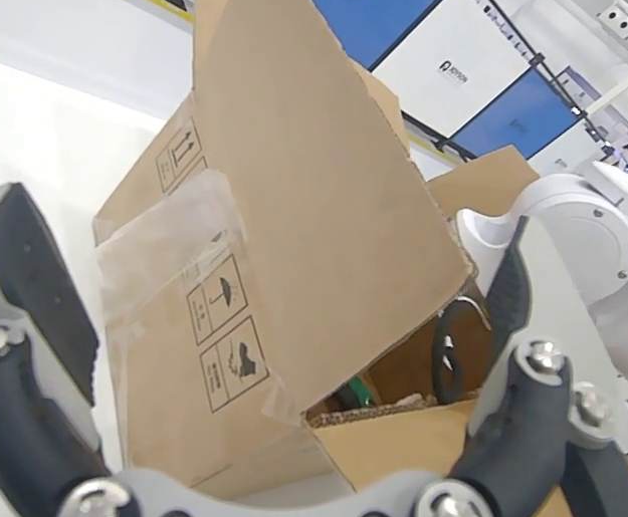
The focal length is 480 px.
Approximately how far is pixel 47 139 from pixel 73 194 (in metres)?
0.064

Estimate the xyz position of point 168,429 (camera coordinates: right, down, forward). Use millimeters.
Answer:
(-78, 91, 262)

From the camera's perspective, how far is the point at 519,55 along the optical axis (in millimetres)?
3549

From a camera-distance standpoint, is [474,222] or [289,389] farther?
[474,222]

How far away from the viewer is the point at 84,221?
393 mm

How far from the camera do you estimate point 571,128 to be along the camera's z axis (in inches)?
188.11

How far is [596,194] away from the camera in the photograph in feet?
1.087

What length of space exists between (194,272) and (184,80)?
187.6cm

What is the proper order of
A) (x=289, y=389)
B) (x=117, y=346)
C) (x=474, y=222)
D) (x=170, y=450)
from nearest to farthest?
(x=289, y=389)
(x=170, y=450)
(x=117, y=346)
(x=474, y=222)

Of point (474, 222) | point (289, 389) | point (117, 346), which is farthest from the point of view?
point (474, 222)

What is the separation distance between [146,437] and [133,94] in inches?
63.54

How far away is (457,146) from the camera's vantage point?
4.299 m

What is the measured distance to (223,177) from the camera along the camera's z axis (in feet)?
0.823

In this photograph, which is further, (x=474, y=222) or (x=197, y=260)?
(x=474, y=222)

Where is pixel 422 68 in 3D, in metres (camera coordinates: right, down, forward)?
(0.769, -1.332, 3.304)

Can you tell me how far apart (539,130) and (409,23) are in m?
2.255

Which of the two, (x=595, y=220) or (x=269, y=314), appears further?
(x=595, y=220)

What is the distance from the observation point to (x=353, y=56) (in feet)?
9.796

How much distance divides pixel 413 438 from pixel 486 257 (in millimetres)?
163

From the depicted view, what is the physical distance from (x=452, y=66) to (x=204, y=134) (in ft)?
11.648

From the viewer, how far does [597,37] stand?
22.236ft

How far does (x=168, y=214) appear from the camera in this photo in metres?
0.277

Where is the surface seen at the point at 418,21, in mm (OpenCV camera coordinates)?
(671, -1502, 2937)
